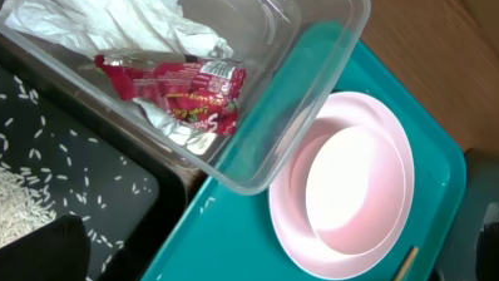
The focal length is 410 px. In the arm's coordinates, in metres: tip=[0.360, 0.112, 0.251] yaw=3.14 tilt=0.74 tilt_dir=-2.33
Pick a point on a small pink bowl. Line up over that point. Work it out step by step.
Small pink bowl: at (356, 178)
Where the gripper would land: (107, 151)
Offset right in the picture ≈ 0.248 m
Offset up in the picture ≈ -0.038 m
Picture right, in the arm's axes = (cos(yaw), sin(yaw)) = (cos(3.14), sin(3.14)) = (-1.000, 0.002)
Picture up, in the arm's axes = (-sin(yaw), cos(yaw)) = (-0.002, -1.000)
Move = offset right × picture right + offset up × picture up = 0.248 × (-1.000, 0.002) + (-0.038) × (-0.002, -1.000) = (-0.248, 0.038) m
Goal = tip + move = (0.360, 0.112) + (-0.248, 0.038) = (0.112, 0.150) m
Length of the move = √((-0.248)² + 0.038²) = 0.251 m
Lined up before the move (within 0.02 m)? 0.251 ≥ 0.02, so no
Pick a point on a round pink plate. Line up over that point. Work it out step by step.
Round pink plate: at (351, 109)
Where the gripper would land: (107, 151)
Offset right in the picture ≈ 0.233 m
Offset up in the picture ≈ 0.035 m
Picture right, in the arm's axes = (cos(yaw), sin(yaw)) = (cos(3.14), sin(3.14)) = (-1.000, 0.002)
Picture up, in the arm's axes = (-sin(yaw), cos(yaw)) = (-0.002, -1.000)
Move = offset right × picture right + offset up × picture up = 0.233 × (-1.000, 0.002) + 0.035 × (-0.002, -1.000) = (-0.233, -0.035) m
Goal = tip + move = (0.360, 0.112) + (-0.233, -0.035) = (0.127, 0.077) m
Length of the move = √((-0.233)² + (-0.035)²) = 0.236 m
Lined up before the move (within 0.02 m)? 0.236 ≥ 0.02, so no
